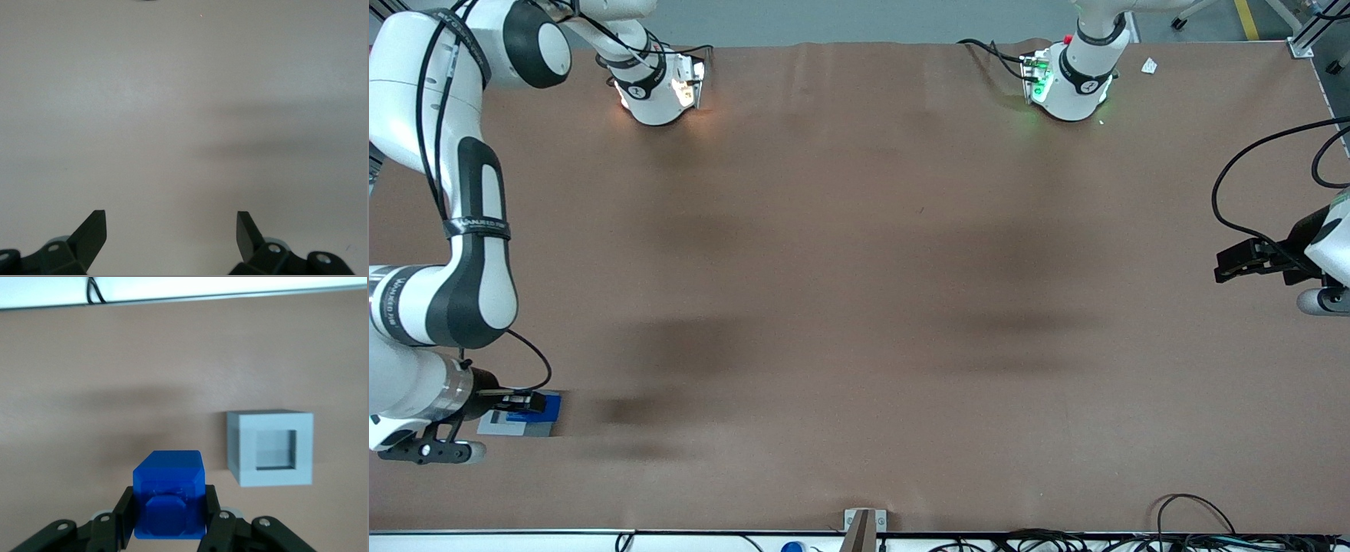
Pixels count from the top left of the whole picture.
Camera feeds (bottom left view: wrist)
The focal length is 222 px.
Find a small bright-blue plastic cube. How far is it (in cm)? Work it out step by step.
Location: (170, 494)
Endpoints: (133, 494), (204, 494)
Span in the image = 204 - 133 = 71 px
Physical span ≈ 4.3 cm
Distance from the camera = focal length * physical span / span in the image = 222 * 4.3 / 71 = 13.4 cm
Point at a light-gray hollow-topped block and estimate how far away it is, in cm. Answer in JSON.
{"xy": [270, 446], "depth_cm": 27.7}
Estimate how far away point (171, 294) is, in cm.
33.9
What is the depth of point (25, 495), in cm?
34.4
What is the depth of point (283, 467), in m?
0.28
